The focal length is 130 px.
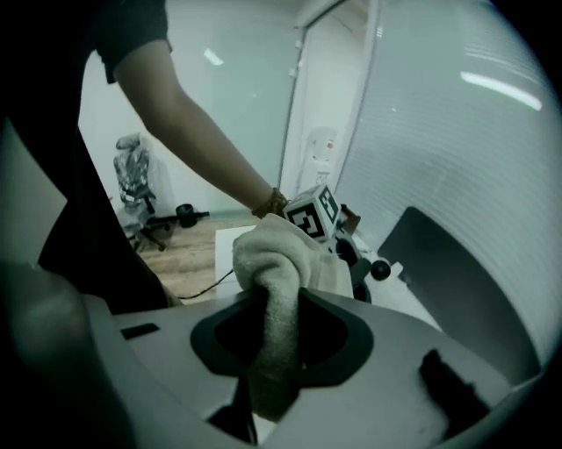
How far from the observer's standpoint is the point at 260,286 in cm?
9.7

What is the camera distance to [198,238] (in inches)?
53.18

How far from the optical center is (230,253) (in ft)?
1.378

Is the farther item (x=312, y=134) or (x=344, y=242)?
(x=312, y=134)

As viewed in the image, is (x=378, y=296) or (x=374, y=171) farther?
(x=374, y=171)

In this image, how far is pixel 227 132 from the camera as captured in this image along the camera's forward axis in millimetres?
1122

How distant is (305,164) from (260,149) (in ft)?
2.227

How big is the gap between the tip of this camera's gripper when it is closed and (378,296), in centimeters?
41.7

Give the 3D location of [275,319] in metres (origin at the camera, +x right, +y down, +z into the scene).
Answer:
(-0.006, 0.069, 0.084)

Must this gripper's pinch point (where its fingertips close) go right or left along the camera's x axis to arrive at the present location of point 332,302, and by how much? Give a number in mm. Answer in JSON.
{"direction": "right", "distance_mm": 38}

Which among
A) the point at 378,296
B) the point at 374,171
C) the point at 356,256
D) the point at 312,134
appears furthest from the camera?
the point at 312,134

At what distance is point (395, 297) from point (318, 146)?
1.774 meters

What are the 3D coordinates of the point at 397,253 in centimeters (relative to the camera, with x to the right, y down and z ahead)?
(41.6, 10.5, 38.8)

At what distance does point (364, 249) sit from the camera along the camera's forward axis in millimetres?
504

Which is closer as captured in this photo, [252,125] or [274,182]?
[252,125]

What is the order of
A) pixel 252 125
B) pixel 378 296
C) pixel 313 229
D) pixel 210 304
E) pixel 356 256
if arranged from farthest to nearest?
pixel 252 125 > pixel 378 296 > pixel 356 256 > pixel 313 229 > pixel 210 304

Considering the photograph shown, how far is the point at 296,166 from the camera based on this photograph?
1663mm

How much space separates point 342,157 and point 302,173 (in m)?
1.217

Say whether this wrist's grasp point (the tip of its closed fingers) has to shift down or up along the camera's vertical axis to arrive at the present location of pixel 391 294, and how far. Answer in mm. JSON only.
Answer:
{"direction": "down", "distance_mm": 177}

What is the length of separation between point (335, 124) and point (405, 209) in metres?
1.615

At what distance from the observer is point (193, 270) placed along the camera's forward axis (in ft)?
3.451

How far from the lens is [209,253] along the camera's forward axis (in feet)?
4.029

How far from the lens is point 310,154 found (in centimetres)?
161.4

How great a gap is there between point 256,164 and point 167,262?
4.566 feet

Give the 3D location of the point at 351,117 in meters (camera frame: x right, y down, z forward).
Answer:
(0.328, -0.518, 0.485)

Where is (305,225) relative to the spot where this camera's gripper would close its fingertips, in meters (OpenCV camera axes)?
(0.039, -0.052, 0.084)

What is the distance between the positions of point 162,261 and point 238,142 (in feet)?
4.771
